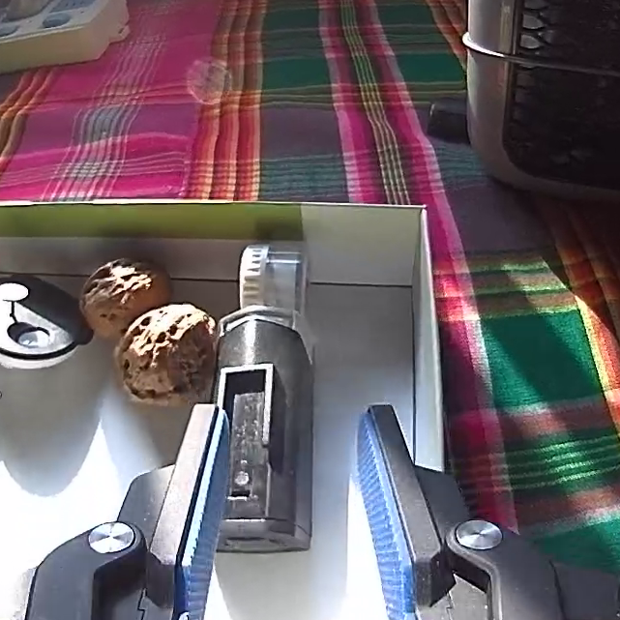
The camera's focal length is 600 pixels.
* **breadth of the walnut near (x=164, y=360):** 28 mm
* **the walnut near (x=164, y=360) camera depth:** 158 mm
